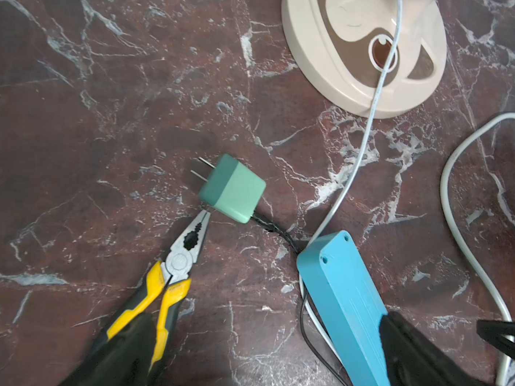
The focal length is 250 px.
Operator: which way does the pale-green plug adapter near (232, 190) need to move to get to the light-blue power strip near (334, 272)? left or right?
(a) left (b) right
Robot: (b)
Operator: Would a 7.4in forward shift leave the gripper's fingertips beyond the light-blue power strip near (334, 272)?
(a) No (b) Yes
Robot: (b)
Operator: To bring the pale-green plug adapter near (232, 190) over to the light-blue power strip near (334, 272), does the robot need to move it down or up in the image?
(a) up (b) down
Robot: (b)
